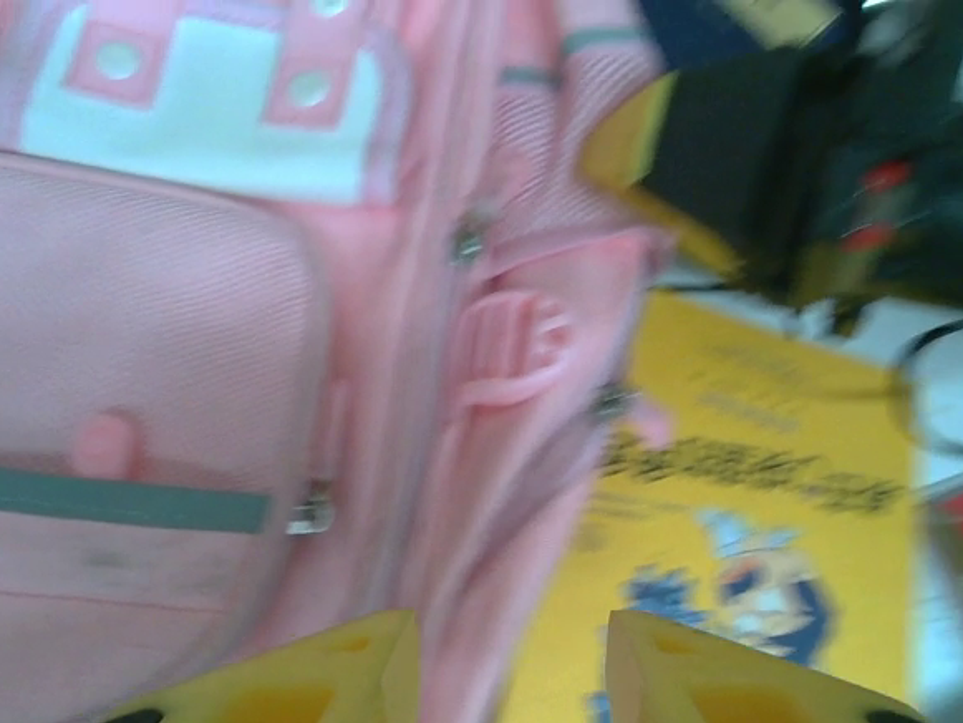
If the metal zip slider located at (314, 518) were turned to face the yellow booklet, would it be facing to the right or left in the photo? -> Right
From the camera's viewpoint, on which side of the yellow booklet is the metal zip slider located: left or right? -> Left
